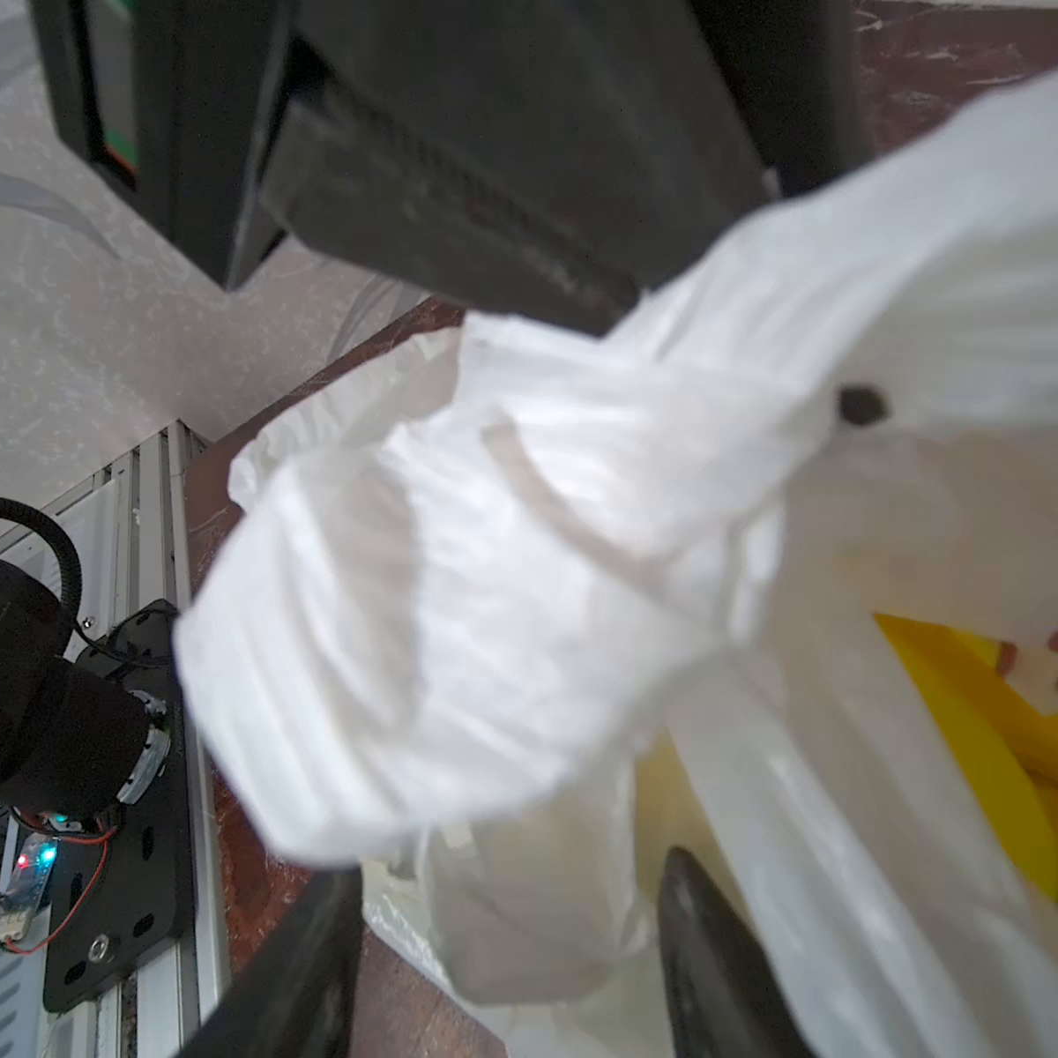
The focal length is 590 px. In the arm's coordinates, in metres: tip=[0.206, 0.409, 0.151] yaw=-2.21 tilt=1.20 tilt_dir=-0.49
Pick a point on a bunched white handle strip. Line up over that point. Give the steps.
Bunched white handle strip: pixel (501, 569)
Spot straight below the gripper: (507, 871)
Offset right in the image ~ 0.024 m
Offset up in the image ~ 0.004 m
Image right, in the arm's axes = (cos(yaw), sin(yaw)) = (cos(-2.21), sin(-2.21)) = (-0.597, -0.803)
Image up, in the arm's axes = (-sin(yaw), cos(yaw)) = (0.803, -0.597)
Move = offset right * image right + offset up * image up = 0.024 * (-0.597, -0.803) + 0.004 * (0.803, -0.597) = (-0.011, -0.022) m
New position = tip + move = (0.206, 0.409) + (-0.011, -0.022) = (0.195, 0.387) m
Distance to move = sqrt((-0.011)**2 + (-0.022)**2) = 0.025 m
Lined up before the move (within 0.02 m)? 0.025 >= 0.02, so no
